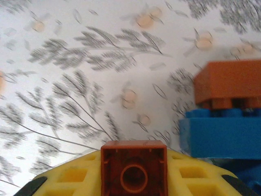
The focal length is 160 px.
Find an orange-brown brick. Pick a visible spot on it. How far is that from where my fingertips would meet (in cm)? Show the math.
Where the fingertips would meet: pixel (133, 158), depth ≈ 9.3 cm
Orange-brown brick: pixel (134, 161), depth ≈ 7.6 cm
Ahead = object depth - fingertip depth = 7.6 - 9.3 = -1.7 cm
Right of the fingertips ≈ 0.0 cm
Down from the fingertips ≈ -0.5 cm
Straight-line distance = √(ahead² + right² + down²) = √((-1.7)² + 0.0² + (-0.5)²) = 1.8 cm
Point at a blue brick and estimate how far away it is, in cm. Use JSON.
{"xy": [222, 135], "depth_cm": 7.6}
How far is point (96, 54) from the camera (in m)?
0.123
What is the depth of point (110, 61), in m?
0.121
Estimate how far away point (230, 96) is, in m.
0.079
